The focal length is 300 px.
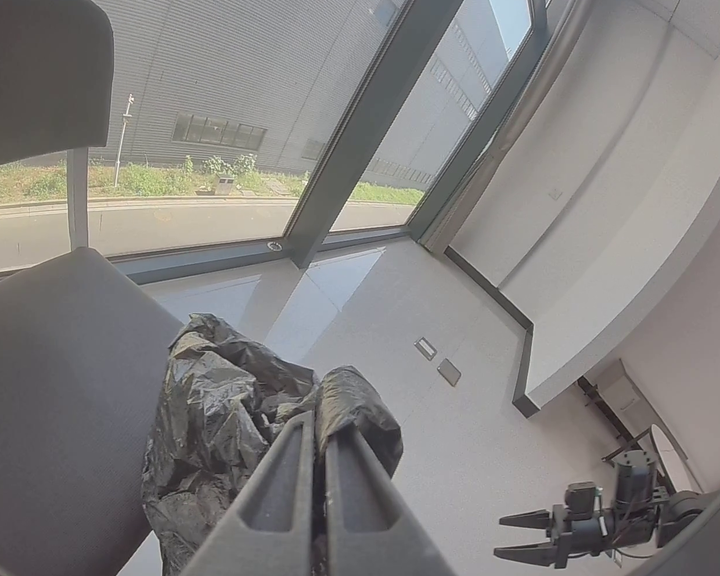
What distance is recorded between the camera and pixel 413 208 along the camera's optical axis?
8.202 feet

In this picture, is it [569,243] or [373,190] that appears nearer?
[373,190]

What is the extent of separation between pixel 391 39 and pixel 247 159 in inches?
28.59

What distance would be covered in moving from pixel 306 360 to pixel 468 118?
2071mm

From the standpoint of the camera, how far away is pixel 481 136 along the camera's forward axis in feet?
7.065

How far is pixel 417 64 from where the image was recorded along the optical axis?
0.926m

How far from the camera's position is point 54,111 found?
0.196 m

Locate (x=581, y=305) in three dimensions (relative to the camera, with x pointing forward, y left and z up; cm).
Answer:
(181.1, -148.4, -14.4)

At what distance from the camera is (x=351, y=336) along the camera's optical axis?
1280mm

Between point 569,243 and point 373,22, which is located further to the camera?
point 569,243

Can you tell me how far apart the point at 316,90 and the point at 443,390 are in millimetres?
1345

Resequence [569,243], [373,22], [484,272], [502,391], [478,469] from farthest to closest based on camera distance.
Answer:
1. [484,272]
2. [569,243]
3. [502,391]
4. [478,469]
5. [373,22]

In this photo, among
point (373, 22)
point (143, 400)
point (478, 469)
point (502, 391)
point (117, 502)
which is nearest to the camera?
point (117, 502)

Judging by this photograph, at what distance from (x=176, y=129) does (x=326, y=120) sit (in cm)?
59.8

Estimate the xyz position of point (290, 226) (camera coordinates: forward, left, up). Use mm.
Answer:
(1384, 330, 291)

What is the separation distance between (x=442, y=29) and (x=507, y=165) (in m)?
1.775

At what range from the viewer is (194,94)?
615 millimetres

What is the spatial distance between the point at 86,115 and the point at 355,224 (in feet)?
5.518

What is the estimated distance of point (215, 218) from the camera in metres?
1.014

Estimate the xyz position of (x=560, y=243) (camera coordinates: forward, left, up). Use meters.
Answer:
(2.307, -1.689, 0.334)

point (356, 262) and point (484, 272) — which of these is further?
point (484, 272)

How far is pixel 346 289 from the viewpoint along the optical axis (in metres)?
1.519

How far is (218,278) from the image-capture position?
3.524 ft
